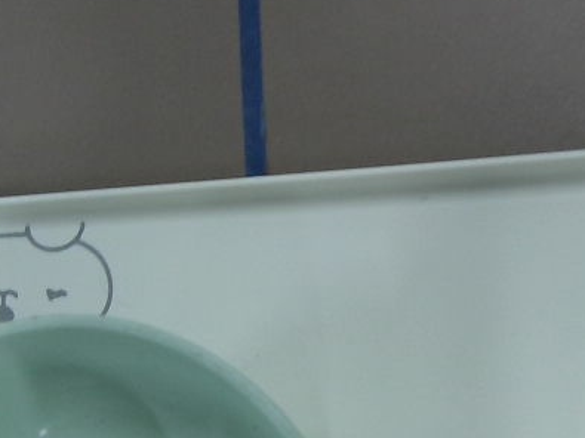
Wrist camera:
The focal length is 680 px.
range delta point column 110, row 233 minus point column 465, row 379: 47 mm.
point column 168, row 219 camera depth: 306 mm.
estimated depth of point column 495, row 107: 278 mm.
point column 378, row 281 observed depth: 279 mm.
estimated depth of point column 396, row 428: 269 mm.
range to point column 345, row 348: 278 mm.
